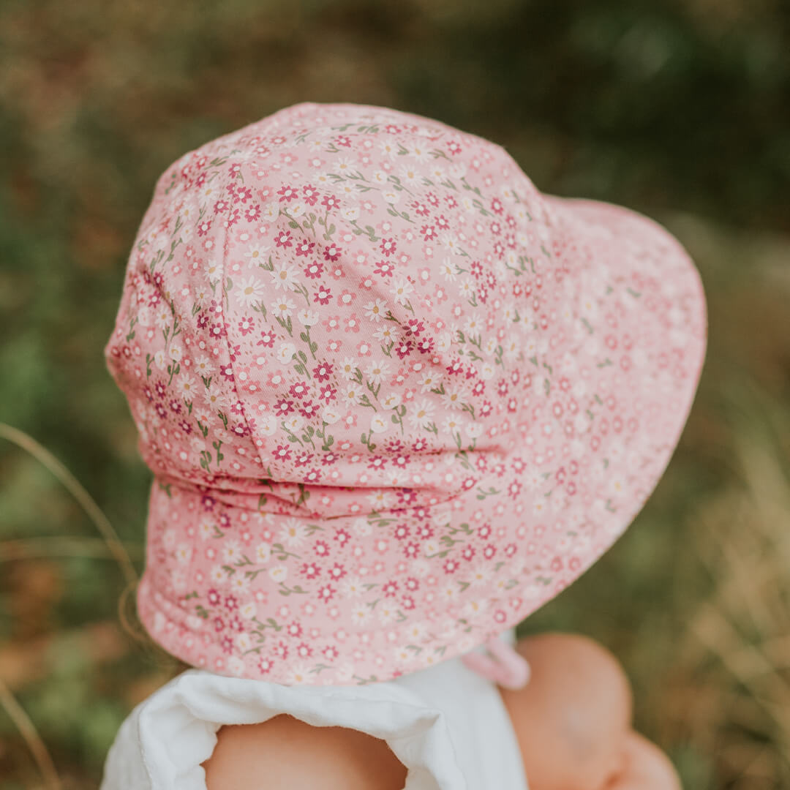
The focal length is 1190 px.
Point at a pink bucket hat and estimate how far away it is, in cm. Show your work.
Pixel: (385, 393)
Edge pixels: (138, 592), (617, 208)
Span in the image = √((617 - 138)² + (592 - 208)²) = 614 px
Real span ≈ 20.8 cm
Depth = focal length · real span / span in the image = 1190 · 20.8 / 614 = 40.3 cm
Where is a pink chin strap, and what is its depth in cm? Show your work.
Pixel: (499, 664)
Edge pixels: (467, 652), (529, 676)
Span in the image = √((529 - 467)² + (676 - 652)²) = 66 px
Real span ≈ 2.5 cm
Depth = focal length · real span / span in the image = 1190 · 2.5 / 66 = 45.1 cm
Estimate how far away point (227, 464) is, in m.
0.396
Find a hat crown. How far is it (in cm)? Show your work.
Pixel: (344, 284)
Edge pixels: (138, 417), (540, 196)
Span in the image = √((540 - 138)² + (417 - 196)²) = 459 px
Real span ≈ 15.1 cm
Depth = focal length · real span / span in the image = 1190 · 15.1 / 459 = 39.1 cm
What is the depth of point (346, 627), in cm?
40.2
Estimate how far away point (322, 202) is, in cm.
38.1
